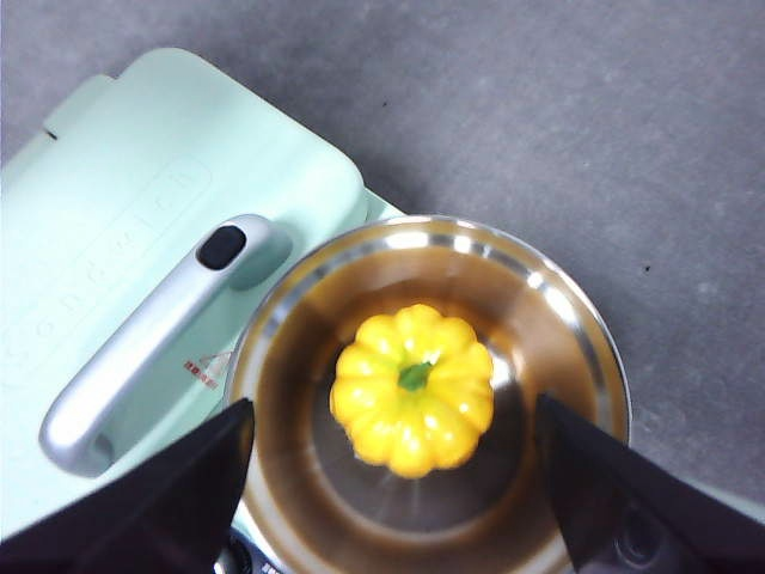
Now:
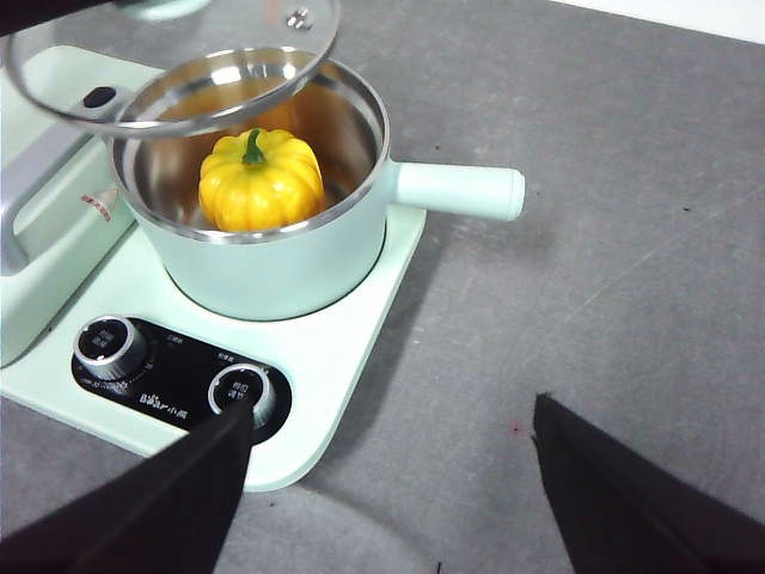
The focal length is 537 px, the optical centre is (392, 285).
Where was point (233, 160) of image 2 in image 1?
[385, 374]
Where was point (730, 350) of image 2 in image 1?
out of view
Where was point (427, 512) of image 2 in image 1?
out of view
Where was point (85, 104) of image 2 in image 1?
[205, 260]
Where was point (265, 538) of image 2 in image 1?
out of view
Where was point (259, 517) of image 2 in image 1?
out of view
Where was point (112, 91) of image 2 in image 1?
[241, 236]
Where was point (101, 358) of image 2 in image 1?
out of view
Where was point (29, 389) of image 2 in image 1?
out of view
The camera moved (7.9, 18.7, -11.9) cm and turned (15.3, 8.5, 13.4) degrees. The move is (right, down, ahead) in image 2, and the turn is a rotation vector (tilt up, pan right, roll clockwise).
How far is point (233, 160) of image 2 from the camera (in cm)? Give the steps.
Match in image 1: (385, 374)
Lens distortion: small
With the camera's turn undone = (385, 374) rotated by (-15.3, -8.5, -13.4) degrees = (342, 542)
Disparity in y = 542 − 160 = 382 px
Pixels from centre = 542 − 285 = 257 px
Depth = (focal length × move down − pixels from centre × move ahead) / disparity = (537 × 18.7 − 257 × (-11.9)) / 382 = (10041.9 − (-3058.3)) / 382 = 13100.2 / 382 = 34.3 cm
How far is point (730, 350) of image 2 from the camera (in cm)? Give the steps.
Match in image 1: out of view, so can't triangulate
Depth ≈ 39.5 cm
